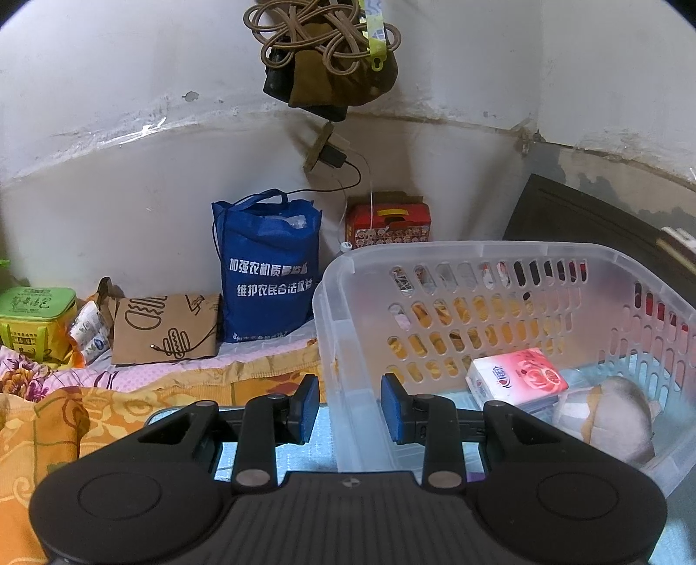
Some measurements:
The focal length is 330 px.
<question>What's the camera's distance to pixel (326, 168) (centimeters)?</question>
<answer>82.3</answer>
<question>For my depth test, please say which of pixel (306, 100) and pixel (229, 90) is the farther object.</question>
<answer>pixel (229, 90)</answer>
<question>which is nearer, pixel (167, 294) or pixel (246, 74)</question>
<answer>pixel (246, 74)</answer>
